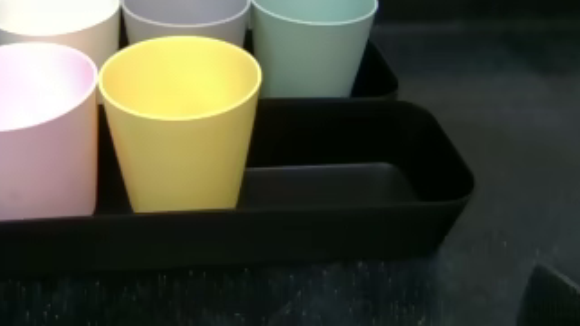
Measured from the camera, pixel (415, 94) is 44 centimeters away.
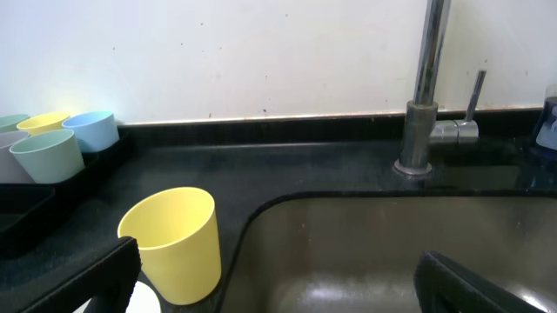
Measured from the camera, pixel (30, 95) is 53 centimeters away.
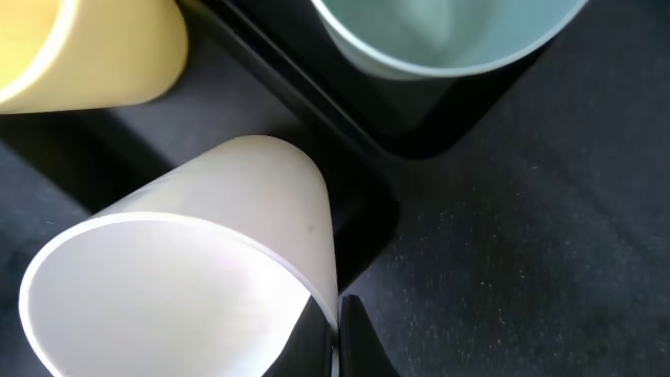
Measured from the camera, pixel (619, 156) is 17 centimeters away.
